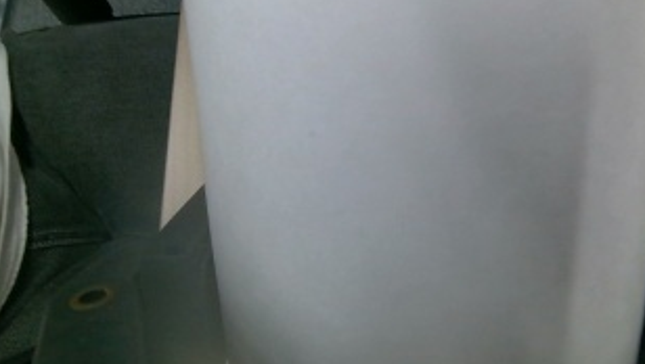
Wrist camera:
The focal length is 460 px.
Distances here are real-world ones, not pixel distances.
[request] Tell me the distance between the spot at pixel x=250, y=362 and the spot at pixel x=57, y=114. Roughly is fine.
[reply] 0.32 meters
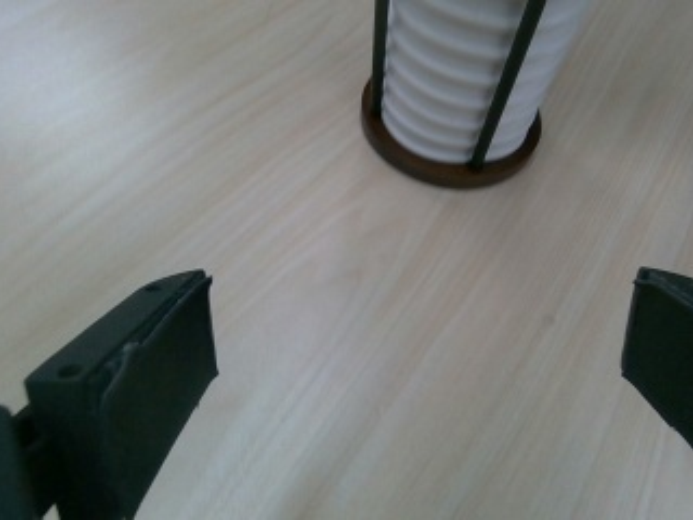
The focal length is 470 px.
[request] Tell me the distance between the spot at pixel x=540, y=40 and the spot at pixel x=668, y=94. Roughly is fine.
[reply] 0.20 meters
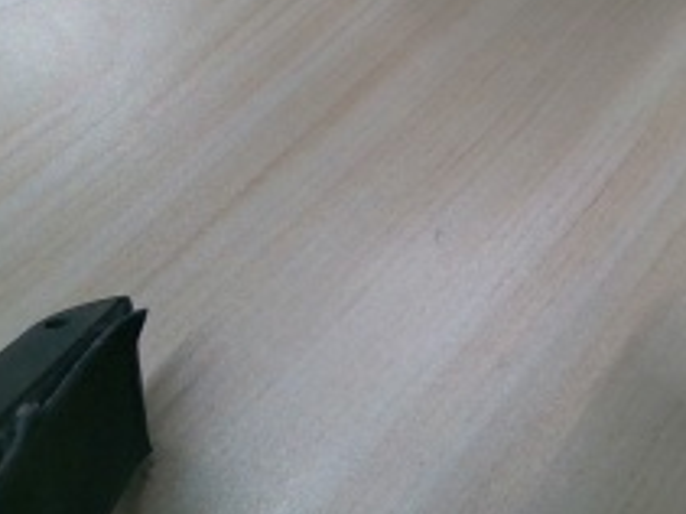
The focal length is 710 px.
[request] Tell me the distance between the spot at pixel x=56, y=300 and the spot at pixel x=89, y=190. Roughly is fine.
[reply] 0.02 meters
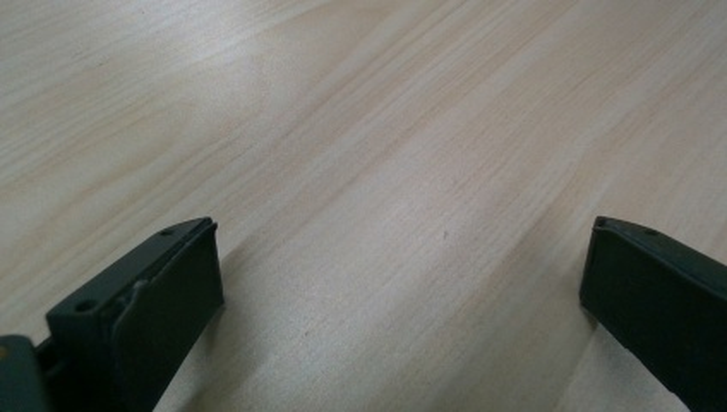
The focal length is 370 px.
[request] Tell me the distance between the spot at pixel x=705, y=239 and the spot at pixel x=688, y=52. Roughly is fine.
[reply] 0.08 meters
